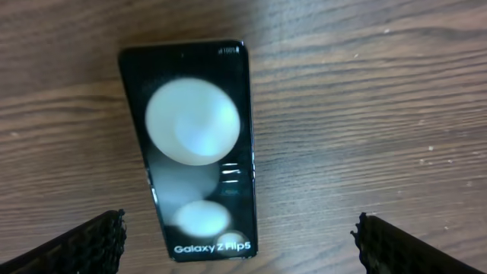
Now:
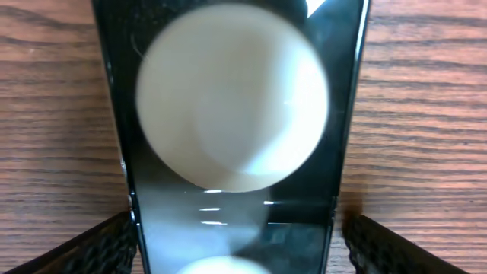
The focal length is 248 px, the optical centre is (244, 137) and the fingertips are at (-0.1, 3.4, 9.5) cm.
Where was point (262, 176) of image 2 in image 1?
[213, 156]
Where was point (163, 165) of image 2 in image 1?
[162, 154]
